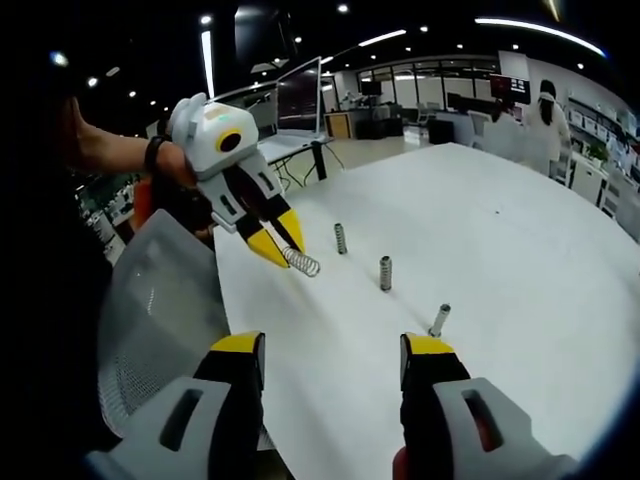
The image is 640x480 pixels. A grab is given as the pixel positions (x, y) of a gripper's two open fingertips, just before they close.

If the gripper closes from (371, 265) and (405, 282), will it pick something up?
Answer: Yes

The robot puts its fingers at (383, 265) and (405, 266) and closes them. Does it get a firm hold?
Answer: No

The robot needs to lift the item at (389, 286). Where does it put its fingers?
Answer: [[374, 273], [397, 275]]

